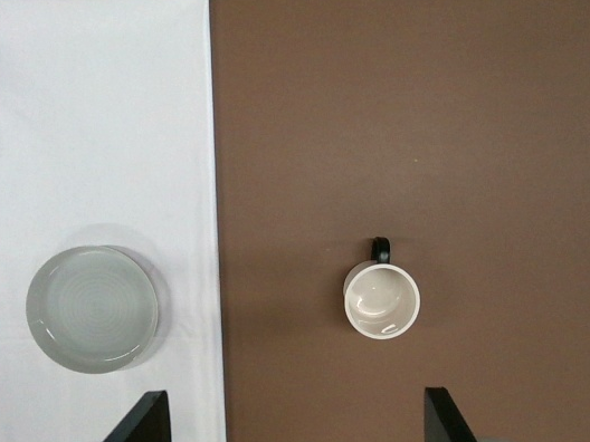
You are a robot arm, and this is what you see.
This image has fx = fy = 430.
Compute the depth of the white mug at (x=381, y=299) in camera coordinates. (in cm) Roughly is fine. 62 centimetres
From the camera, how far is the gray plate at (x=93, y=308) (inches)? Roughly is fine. 24 inches
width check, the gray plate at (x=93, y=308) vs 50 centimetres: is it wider no
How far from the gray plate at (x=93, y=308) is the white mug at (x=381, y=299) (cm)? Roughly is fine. 41 centimetres
